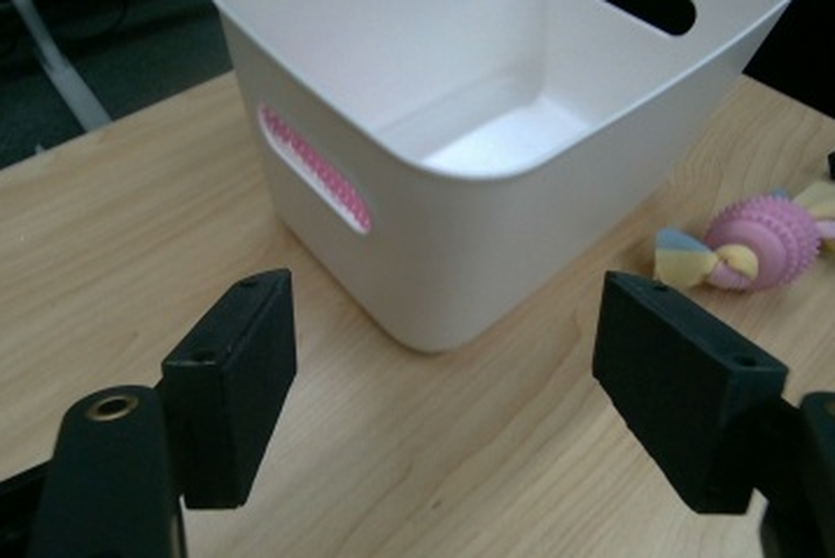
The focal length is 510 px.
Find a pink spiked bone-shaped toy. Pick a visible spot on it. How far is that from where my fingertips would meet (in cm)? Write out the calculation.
Where the fingertips would meet: at (439, 311), depth ≈ 11.4 cm
Pink spiked bone-shaped toy: at (768, 234), depth ≈ 27.9 cm
Forward = object depth − fingertip depth = 27.9 − 11.4 = 16.5 cm
Right of the fingertips ≈ 19.7 cm
Down from the fingertips ≈ -3.2 cm
Total distance = √(forward² + right² + down²) = √(16.5² + 19.7² + (-3.2)²) = 25.9 cm
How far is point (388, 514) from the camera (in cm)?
23.9
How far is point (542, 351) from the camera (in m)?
0.290
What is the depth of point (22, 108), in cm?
131.0
